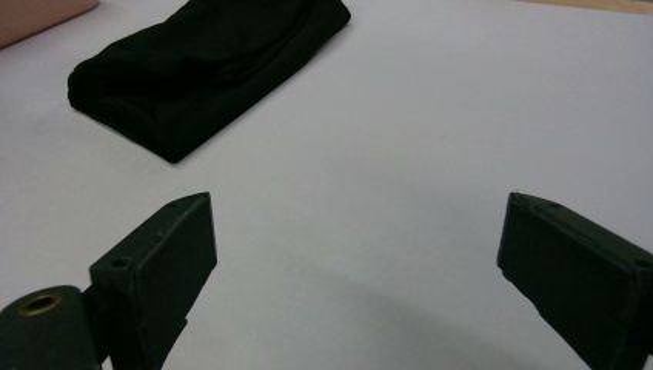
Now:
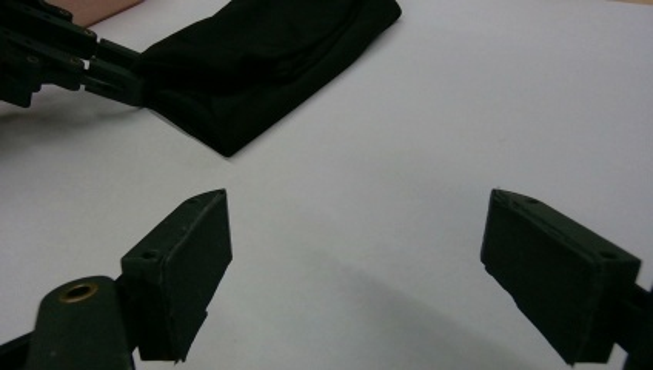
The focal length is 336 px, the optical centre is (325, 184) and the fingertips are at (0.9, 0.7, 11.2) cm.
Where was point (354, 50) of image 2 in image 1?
[304, 53]
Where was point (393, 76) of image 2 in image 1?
[342, 78]
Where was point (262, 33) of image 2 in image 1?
[209, 38]
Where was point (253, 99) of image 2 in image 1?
[199, 104]
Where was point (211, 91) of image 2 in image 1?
[156, 98]
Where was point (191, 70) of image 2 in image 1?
[134, 77]
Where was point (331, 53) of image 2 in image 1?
[280, 57]
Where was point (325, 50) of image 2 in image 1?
[274, 54]
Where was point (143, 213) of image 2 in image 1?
[84, 223]
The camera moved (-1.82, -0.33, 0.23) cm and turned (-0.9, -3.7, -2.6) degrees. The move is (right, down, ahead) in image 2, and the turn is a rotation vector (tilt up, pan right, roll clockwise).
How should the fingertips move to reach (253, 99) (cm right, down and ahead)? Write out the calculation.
Match in image 1: (199, 104)
Lens distortion: small
Without the rotation = (199, 104) rotated by (0.9, 3.7, 2.6) degrees = (227, 95)
Parallax in x = 227 - 253 = -26 px
Pixels from centre = 227 - 325 = -98 px
Depth = (focal length * move right - pixels from centre * move ahead) / parallax = (336 * (-1.82) - (-98) * 0.23) / (-26) = (-611.52 - (-22.54)) / (-26) = -588.98 / (-26) = 22.7 cm
Right of the camera = (x - centre x) * depth / focal length = (253 - 325) * 22.7 / 336 = -4.9 cm
Down from the camera = (y - centre y) * depth / focal length = (99 - 184) * 22.7 / 336 = -5.7 cm
Offset = (right, down, depth) - fingertips = (-4.9, -5.7, 22.7) - (0.9, 0.7, 11.2) = (-5.8, -6.4, 11.5) cm
Between the fingers? no
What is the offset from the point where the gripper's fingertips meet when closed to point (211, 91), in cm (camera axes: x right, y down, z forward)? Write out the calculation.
Match in image 1: (156, 98)
Lens distortion: small
Without the rotation = (156, 98) rotated by (0.9, 3.7, 2.6) degrees = (186, 88)
Parallax in x = 186 - 211 = -25 px
Pixels from centre = 186 - 325 = -139 px
Depth = (focal length * move right - pixels from centre * move ahead) / parallax = (336 * (-1.82) - (-139) * 0.23) / (-25) = (-611.52 - (-31.97)) / (-25) = -579.55 / (-25) = 23.2 cm
Right of the camera = (x - centre x) * depth / focal length = (211 - 325) * 23.2 / 336 = -7.9 cm
Down from the camera = (y - centre y) * depth / focal length = (91 - 184) * 23.2 / 336 = -6.4 cm
Offset = (right, down, depth) - fingertips = (-7.9, -6.4, 23.2) - (0.9, 0.7, 11.2) = (-8.8, -7.1, 12.0) cm
Between the fingers? no
